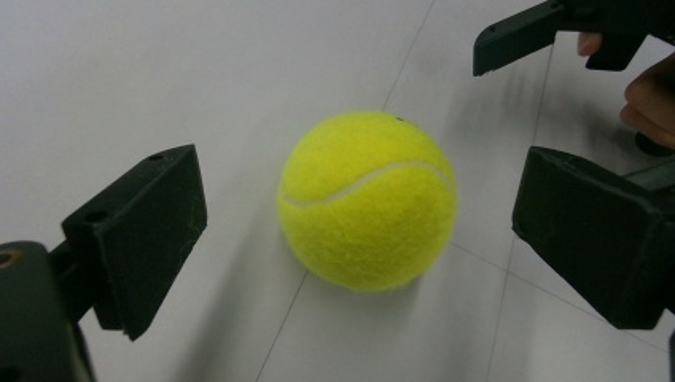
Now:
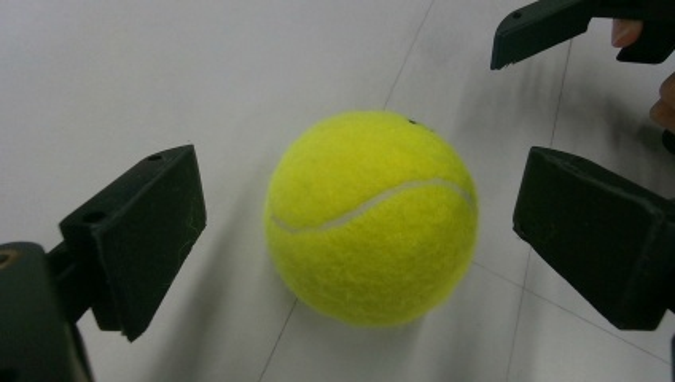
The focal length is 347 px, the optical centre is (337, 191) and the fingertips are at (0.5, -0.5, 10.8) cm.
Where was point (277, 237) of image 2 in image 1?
[290, 212]
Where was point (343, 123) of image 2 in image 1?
[342, 119]
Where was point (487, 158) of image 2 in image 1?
[474, 158]
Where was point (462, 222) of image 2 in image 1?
[440, 196]
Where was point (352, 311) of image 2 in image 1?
[351, 270]
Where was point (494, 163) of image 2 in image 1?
[480, 162]
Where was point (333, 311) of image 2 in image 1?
[335, 272]
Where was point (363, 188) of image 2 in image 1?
[358, 168]
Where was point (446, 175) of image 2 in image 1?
[426, 159]
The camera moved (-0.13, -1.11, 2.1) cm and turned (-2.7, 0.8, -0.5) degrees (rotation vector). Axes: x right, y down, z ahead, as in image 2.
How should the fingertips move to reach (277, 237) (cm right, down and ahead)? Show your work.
Match in image 1: (290, 212)
Lens distortion: small
Corrected for the turn = (290, 212) rotated by (2.7, -0.8, 0.5) degrees = (285, 195)
Shift in y = 195 - 237 = -42 px
Pixels from centre = 195 - 191 = 4 px
Depth = (focal length * move down - pixels from centre * move ahead) / shift = (347 * (-1.11) - 4 * 2.1) / (-42) = (-385.17 - 8.4) / (-42) = -393.57 / (-42) = 9.4 cm
Right of the camera = (x - centre x) * depth / focal length = (277 - 337) * 9.4 / 347 = -1.6 cm
Down from the camera = (y - centre y) * depth / focal length = (237 - 191) * 9.4 / 347 = 1.2 cm
From the fingertips = (right, down, depth) - fingertips = (-1.6, 1.2, 9.4) - (0.5, -0.5, 10.8) = (-2.1, 1.7, -1.4) cm
If I closed now, would that point be between the fingertips? maybe
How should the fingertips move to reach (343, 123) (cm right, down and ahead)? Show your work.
Match in image 1: (342, 119)
Lens distortion: small
Corrected for the turn = (342, 119) rotated by (2.7, -0.8, 0.5) degrees = (338, 102)
Shift in y = 102 - 123 = -21 px
Pixels from centre = 102 - 191 = -89 px
Depth = (focal length * move down - pixels from centre * move ahead) / shift = (347 * (-1.11) - (-89) * 2.1) / (-21) = (-385.17 - (-186.9)) / (-21) = -198.27 / (-21) = 9.4 cm
Right of the camera = (x - centre x) * depth / focal length = (343 - 337) * 9.4 / 347 = 0.2 cm
Down from the camera = (y - centre y) * depth / focal length = (123 - 191) * 9.4 / 347 = -1.8 cm
From the fingertips = (right, down, depth) - fingertips = (0.2, -1.8, 9.4) - (0.5, -0.5, 10.8) = (-0.3, -1.3, -1.4) cm
If I closed now, would that point be between the fingertips? maybe
